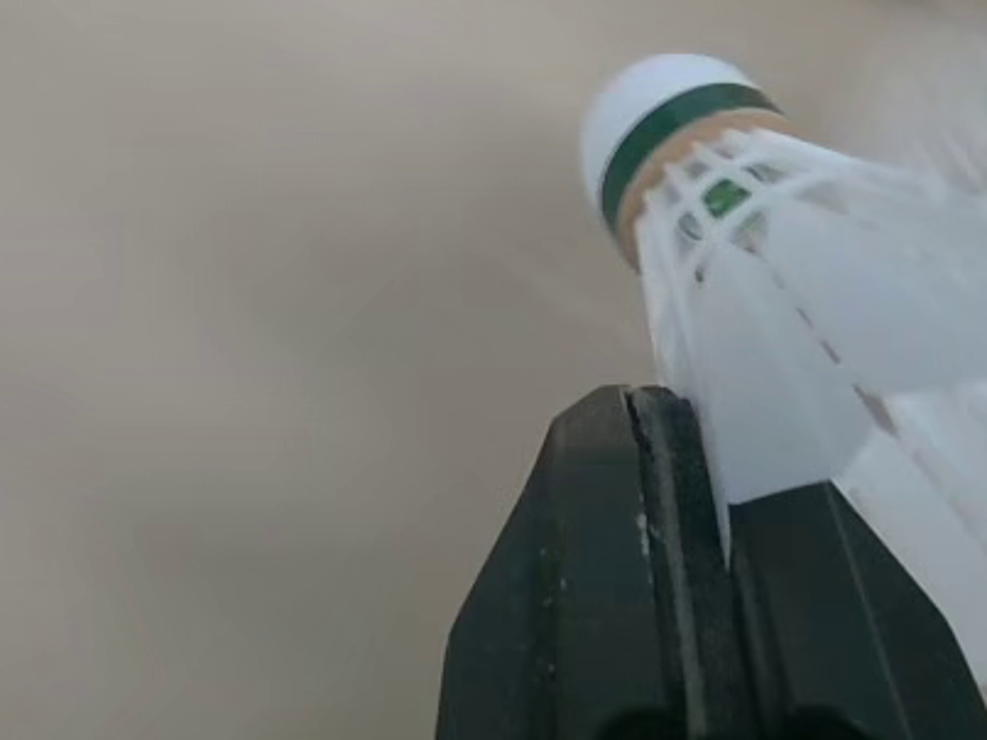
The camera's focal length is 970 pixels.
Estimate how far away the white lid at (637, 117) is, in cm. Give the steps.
Actual size ≈ 2.1 cm
Opposite edges: (582, 162), (711, 58)
Size in pixels = √((711 - 582)² + (162 - 58)²) = 166 px
Distance = focal length × actual size / size in pixels = 970 × 2.1 / 166 = 12.3 cm
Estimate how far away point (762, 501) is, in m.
0.07
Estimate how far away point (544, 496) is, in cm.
6.9
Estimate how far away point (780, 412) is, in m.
0.07
